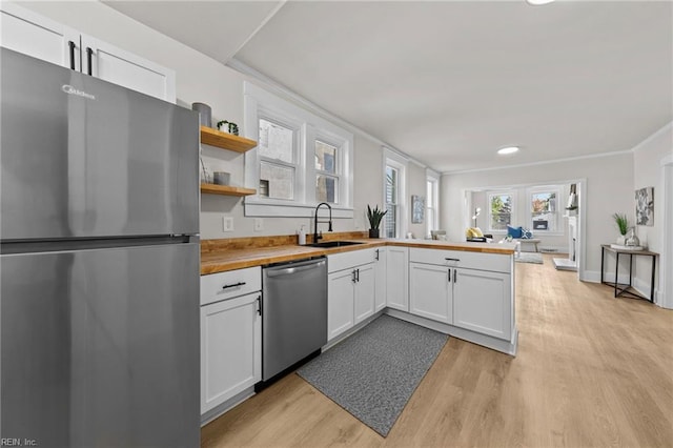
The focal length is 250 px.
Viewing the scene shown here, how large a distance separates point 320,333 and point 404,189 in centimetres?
354

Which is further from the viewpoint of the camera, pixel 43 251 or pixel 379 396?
pixel 379 396

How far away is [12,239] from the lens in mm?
740

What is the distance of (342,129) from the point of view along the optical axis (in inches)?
128

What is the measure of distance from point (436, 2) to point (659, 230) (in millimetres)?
4558

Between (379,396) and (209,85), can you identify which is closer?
(379,396)

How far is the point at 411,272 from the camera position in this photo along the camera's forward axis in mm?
2736

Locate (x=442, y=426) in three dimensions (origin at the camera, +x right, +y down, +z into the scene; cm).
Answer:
(59, 114, 143)

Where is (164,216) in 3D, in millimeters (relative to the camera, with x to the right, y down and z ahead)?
(-698, -32, 1033)

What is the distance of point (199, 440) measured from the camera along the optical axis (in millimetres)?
1155

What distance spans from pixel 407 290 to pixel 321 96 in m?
2.26

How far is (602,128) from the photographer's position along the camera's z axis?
3588 millimetres

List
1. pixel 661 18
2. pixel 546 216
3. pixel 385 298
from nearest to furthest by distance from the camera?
pixel 661 18 → pixel 385 298 → pixel 546 216

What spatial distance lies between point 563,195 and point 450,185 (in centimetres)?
470

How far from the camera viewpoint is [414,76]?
2299 mm

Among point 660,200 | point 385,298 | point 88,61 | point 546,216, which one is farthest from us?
point 546,216

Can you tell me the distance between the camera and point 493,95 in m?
2.63

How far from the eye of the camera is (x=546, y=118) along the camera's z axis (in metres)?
3.21

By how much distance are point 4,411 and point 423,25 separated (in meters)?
2.57

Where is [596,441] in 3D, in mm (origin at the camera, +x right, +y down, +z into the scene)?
(1361, 1135, 1331)

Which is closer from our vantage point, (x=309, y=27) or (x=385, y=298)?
(x=309, y=27)

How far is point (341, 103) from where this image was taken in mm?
2832

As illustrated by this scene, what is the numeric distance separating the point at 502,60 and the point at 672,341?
305 centimetres
